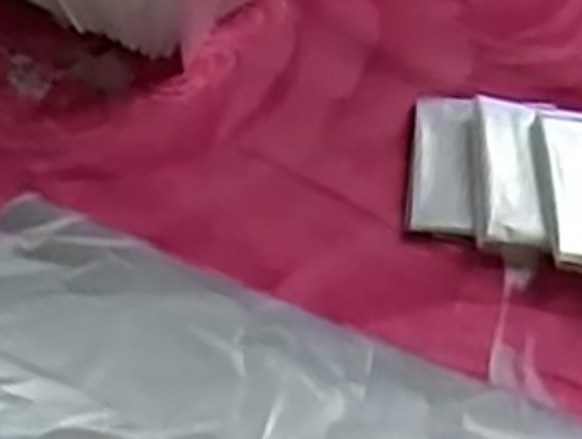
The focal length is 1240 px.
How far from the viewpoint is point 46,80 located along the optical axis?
24.25 inches

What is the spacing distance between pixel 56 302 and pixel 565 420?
0.677 feet

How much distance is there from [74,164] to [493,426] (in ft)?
0.77

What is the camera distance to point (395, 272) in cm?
53.1

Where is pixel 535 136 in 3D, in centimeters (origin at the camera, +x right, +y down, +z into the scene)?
(10.8, -3.7, 56.2)

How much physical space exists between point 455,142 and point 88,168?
0.17 meters

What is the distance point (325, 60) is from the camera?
2.043 ft

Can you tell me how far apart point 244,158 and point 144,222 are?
6.0cm

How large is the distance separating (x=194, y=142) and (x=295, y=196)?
6.0 cm

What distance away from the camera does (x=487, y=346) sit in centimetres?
50.4

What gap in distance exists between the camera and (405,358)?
48.6cm

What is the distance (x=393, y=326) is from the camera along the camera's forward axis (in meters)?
0.51

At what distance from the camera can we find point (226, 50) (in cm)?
62.7

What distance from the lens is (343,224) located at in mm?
547

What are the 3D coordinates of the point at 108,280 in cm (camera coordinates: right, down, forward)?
(-7.6, 2.5, 51.3)

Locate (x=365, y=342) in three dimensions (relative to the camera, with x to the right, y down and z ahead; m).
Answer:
(0.029, 0.048, 0.491)

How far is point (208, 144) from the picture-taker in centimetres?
58.4
